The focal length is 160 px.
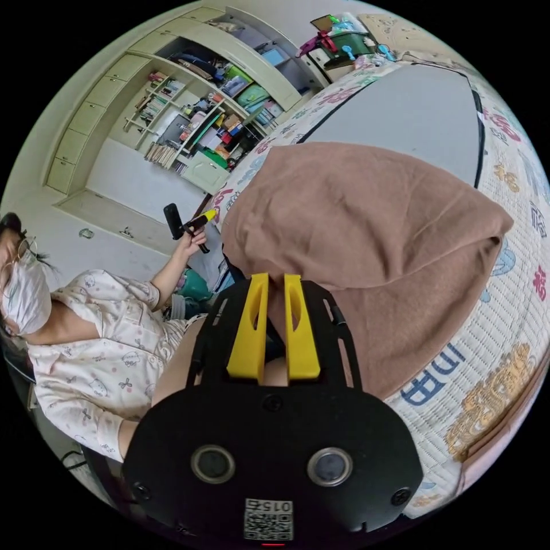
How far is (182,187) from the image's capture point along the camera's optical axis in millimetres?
2581

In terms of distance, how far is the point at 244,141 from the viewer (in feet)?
7.179

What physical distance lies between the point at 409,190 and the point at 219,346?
0.320 meters

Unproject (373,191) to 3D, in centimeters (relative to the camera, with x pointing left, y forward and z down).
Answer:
(-16.5, 22.0, -14.8)

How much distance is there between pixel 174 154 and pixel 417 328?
10.319 ft

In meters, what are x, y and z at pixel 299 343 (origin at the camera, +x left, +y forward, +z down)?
(-0.011, 0.071, 0.030)

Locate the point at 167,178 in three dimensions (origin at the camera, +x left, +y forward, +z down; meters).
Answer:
(2.070, 2.323, -1.910)

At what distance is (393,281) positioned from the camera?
19.9 cm

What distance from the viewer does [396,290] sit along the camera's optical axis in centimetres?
19.4

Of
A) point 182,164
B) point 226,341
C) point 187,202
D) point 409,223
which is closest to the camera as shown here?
point 226,341

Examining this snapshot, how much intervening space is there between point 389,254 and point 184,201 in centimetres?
364.3

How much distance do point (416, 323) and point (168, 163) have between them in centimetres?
313.6

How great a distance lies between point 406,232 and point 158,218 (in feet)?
12.550

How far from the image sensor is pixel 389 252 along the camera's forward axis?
19.1 cm

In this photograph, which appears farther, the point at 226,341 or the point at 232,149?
the point at 232,149

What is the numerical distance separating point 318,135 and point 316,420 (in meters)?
0.700

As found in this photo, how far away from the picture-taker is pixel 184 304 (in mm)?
1249

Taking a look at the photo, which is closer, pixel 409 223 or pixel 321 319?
pixel 321 319

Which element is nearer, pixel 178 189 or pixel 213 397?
pixel 213 397

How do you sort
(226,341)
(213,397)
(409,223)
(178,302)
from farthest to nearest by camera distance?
1. (178,302)
2. (409,223)
3. (226,341)
4. (213,397)

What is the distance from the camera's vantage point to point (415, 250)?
0.177 metres

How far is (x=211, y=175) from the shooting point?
2.272 m

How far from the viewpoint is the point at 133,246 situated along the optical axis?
6.207ft
